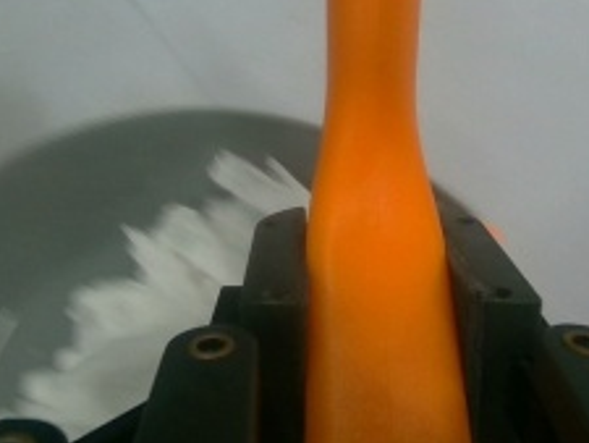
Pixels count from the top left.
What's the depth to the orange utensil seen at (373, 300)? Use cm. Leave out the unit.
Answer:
8.1
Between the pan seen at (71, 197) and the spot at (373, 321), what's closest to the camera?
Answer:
spot at (373, 321)
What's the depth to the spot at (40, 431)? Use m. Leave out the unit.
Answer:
0.061
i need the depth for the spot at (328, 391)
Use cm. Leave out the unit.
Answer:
7.4
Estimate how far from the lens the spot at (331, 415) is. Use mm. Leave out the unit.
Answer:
72
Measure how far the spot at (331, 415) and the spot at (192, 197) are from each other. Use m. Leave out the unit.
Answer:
0.141
